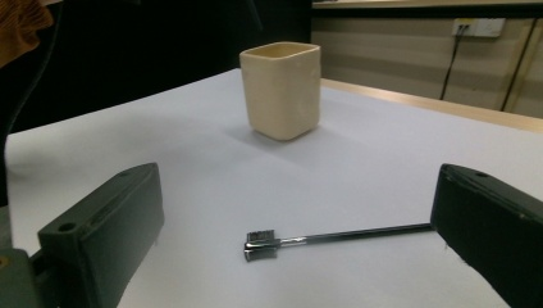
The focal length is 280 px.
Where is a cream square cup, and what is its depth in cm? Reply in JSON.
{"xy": [279, 64], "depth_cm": 31.1}
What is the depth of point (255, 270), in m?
0.207
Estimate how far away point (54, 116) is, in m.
0.752
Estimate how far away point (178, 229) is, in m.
0.251
